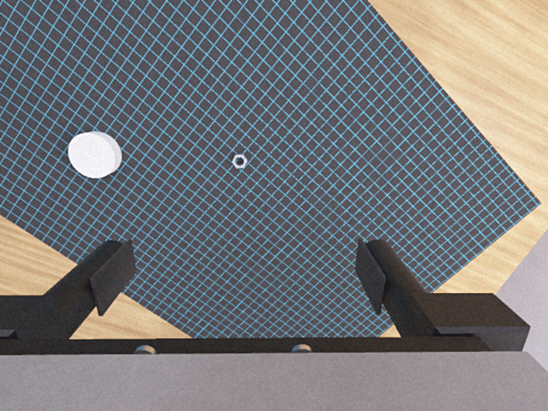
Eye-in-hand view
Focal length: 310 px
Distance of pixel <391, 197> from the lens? 324 millimeters
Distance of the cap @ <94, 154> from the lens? 287 millimeters
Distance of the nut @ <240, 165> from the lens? 303 millimeters
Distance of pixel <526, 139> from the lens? 308 millimeters
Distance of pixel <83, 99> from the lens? 284 millimeters
